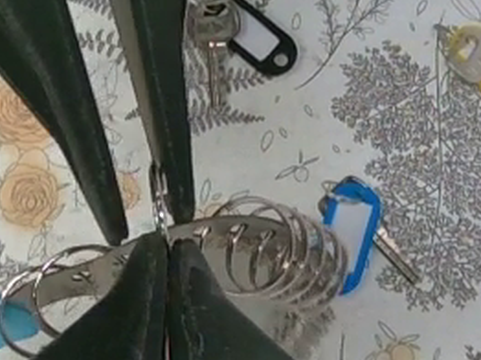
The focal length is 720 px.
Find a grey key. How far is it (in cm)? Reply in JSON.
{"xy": [213, 21], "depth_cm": 32.9}
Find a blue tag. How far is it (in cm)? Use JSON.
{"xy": [353, 212], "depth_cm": 30.7}
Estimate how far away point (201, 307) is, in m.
0.10
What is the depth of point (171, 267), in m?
0.12
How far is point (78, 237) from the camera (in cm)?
30.8
